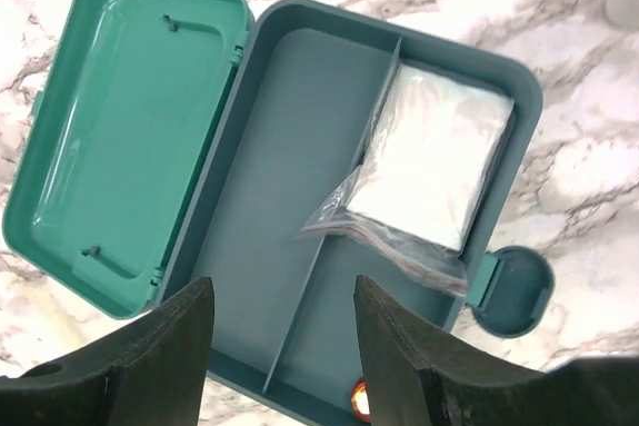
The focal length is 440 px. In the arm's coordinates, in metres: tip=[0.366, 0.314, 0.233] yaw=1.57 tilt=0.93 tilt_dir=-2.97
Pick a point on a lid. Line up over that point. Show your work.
Lid: pixel (509, 296)
Going straight down, the gripper lands at: (332, 269)
Offset right in the picture ≈ 0.095 m
Offset up in the picture ≈ -0.014 m
Picture right, in the arm's axes = (cos(yaw), sin(yaw)) = (cos(1.57), sin(1.57)) = (0.001, 1.000)
Picture up, in the arm's axes = (-sin(yaw), cos(yaw)) = (-1.000, 0.001)
Move = offset right × picture right + offset up × picture up = 0.095 × (0.001, 1.000) + (-0.014) × (-1.000, 0.001) = (0.014, 0.095) m
Target = tip + move = (0.366, 0.314) + (0.014, 0.095) = (0.380, 0.409) m
Length of the move = √(0.014² + 0.095²) = 0.096 m
Lined up before the move (within 0.02 m)? 0.096 ≥ 0.02, so no
